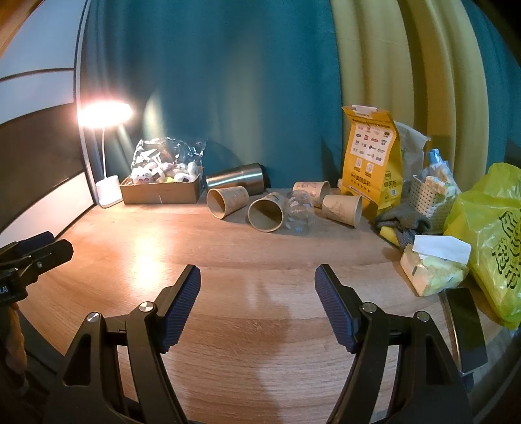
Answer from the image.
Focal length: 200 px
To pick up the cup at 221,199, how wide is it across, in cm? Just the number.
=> 6.1
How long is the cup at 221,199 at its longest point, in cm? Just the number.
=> 10.0
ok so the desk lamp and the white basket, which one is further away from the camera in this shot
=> desk lamp
